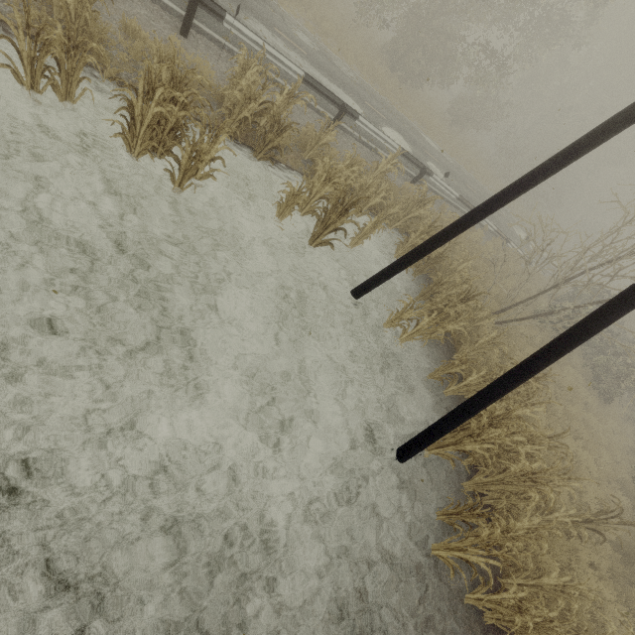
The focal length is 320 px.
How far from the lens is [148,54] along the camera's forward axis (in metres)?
6.91

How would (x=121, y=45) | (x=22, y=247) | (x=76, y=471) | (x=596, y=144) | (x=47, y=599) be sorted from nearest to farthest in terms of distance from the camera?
(x=47, y=599)
(x=76, y=471)
(x=22, y=247)
(x=596, y=144)
(x=121, y=45)

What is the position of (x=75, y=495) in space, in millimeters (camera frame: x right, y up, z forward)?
(-2550, -1880, 3352)

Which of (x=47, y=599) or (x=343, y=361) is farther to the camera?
(x=343, y=361)

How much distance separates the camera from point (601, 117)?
3117 centimetres

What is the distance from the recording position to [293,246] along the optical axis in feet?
24.9

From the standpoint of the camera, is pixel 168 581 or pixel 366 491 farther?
pixel 366 491

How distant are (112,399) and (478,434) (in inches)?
243

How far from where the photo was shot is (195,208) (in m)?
6.30

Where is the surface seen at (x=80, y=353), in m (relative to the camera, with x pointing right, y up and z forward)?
(-2.97, -0.45, 3.98)

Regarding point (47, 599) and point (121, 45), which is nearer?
point (47, 599)

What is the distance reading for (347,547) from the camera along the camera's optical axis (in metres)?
4.84

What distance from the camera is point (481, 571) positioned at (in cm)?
620

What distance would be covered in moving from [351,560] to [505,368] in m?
6.08

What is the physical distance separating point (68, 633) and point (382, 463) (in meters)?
4.70

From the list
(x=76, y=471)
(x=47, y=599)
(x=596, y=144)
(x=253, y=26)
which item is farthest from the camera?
(x=253, y=26)

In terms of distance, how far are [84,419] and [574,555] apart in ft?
35.6

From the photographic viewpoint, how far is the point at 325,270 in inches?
312

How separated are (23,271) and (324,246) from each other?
6.01 metres

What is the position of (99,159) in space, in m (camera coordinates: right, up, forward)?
(-3.77, 2.74, 5.50)

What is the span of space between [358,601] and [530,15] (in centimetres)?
3051

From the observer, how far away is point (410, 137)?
17.6 metres

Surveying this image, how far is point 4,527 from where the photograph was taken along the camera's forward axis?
2965mm
